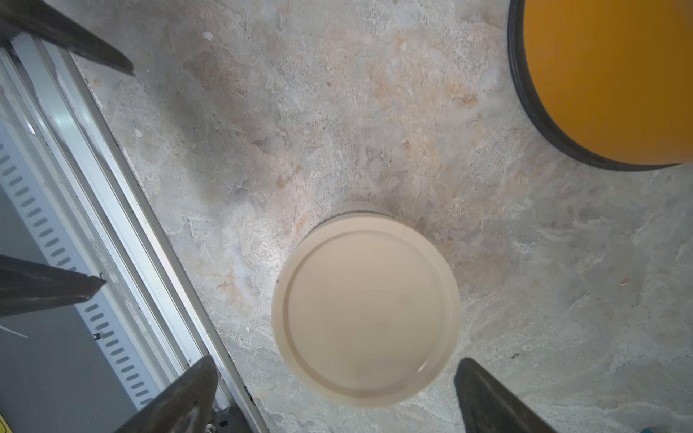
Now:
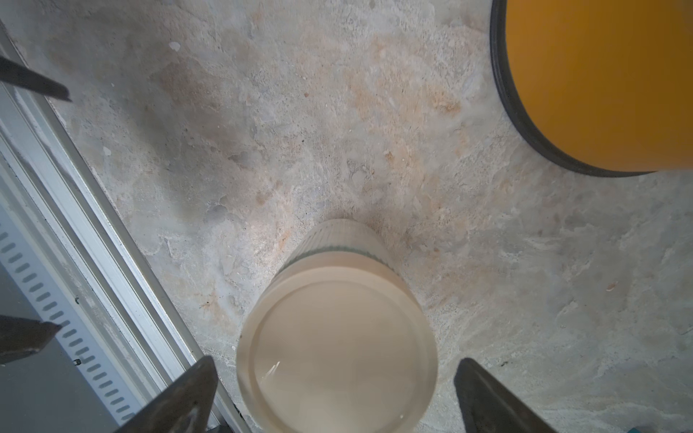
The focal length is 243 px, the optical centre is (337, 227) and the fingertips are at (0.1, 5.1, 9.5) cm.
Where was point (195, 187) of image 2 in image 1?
[219, 170]
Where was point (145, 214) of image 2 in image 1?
[170, 194]
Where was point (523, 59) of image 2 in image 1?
[540, 53]
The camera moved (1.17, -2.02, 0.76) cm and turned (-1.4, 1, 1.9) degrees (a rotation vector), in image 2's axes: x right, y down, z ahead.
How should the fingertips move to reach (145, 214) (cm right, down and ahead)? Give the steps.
In image 1: (170, 194)
Lens distortion: small, but non-square pixels can throw off triangulation
Depth: about 24.2 cm
Right of the camera = (x - centre x) * depth / focal length = (145 - 337) * 24.2 / 243 = -19.1 cm
Down from the camera = (y - centre y) * depth / focal length = (214 - 227) * 24.2 / 243 = -1.3 cm
From the fingertips = (right, down, depth) - fingertips = (-19.1, -1.3, 24.2) - (0.1, 5.1, 9.5) = (-19.2, -6.4, 14.7) cm
If I closed now, would that point be between the fingertips? no
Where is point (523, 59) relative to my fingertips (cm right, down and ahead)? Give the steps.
In image 1: (540, 53)
Lens distortion: small
Corrected for the turn = (540, 53) rotated by (1.4, -1, -1.9) degrees = (531, 40)
Shift in y = 40 - 59 = -19 px
Pixels from centre = 40 - 227 = -187 px
Depth = (focal length * move down - pixels from centre * move ahead) / shift = (243 * (-2.02) - (-187) * 0.76) / (-19) = (-490.86 - (-142.12)) / (-19) = -348.74 / (-19) = 18.4 cm
Right of the camera: about 14.1 cm
Down from the camera: about -11.9 cm
From the fingertips = (right, down, depth) - fingertips = (14.1, -11.9, 18.4) - (0.1, 5.1, 9.5) = (14.0, -17.0, 8.9) cm
If I closed now, would that point be between the fingertips? no
